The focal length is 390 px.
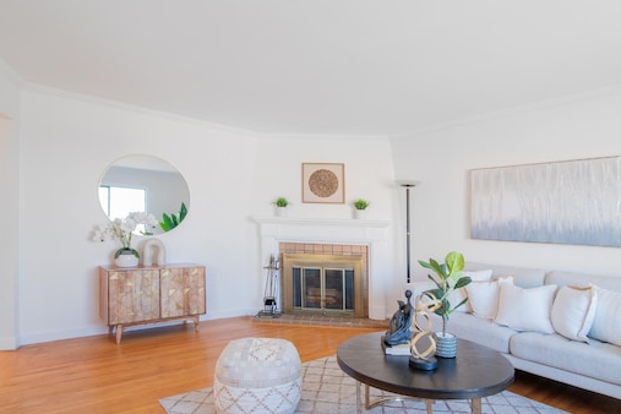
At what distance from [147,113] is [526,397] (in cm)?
468

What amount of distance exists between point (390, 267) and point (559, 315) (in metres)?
2.41

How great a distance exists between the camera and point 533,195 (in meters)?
3.64

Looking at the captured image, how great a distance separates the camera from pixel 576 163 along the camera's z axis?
3339 mm

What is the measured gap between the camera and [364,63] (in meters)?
3.03

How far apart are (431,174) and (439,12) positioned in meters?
2.62

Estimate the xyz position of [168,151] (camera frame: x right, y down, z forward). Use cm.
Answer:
(-169, -66, 486)

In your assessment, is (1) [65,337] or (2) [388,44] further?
(1) [65,337]

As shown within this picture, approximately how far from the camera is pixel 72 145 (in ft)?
14.2

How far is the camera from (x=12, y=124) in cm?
399

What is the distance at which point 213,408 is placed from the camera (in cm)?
263

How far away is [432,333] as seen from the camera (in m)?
2.29

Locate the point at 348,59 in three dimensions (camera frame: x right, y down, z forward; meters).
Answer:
(0.29, -1.10, 2.97)

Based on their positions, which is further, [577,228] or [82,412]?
[577,228]

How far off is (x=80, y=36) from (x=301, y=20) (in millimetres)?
1567

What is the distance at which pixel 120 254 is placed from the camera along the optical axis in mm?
4362

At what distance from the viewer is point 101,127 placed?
446 cm

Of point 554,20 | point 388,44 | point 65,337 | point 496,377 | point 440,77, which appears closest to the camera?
point 496,377

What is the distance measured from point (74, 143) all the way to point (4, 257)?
51.0 inches

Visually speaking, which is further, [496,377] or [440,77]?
[440,77]

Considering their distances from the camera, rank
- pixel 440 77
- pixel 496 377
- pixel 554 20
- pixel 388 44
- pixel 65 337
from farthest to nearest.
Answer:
pixel 65 337 > pixel 440 77 > pixel 388 44 > pixel 554 20 > pixel 496 377

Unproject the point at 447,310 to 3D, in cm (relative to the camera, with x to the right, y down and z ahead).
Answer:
(80, 60, 218)

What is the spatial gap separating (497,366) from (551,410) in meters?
0.89
